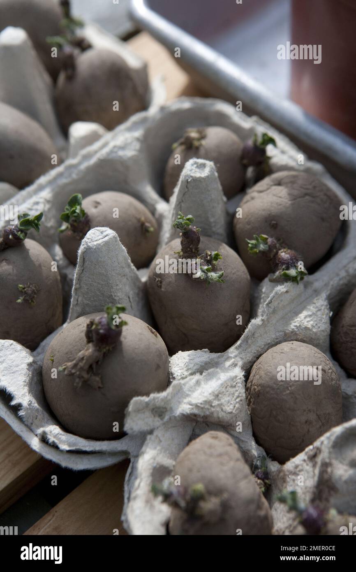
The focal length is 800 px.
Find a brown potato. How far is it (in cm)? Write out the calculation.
Location: (115, 375)
Endpoints: (52, 410), (161, 338)
Span in pixels = √((161 − 52)² + (410 − 338)²) = 131 px
Actual span ≈ 4.8 cm
Distance = focal length × actual span ÷ span in pixels = 800 × 4.8 ÷ 131 = 29.3 cm
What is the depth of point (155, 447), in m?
0.29
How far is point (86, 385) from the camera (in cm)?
29.1
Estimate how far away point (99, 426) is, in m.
0.30
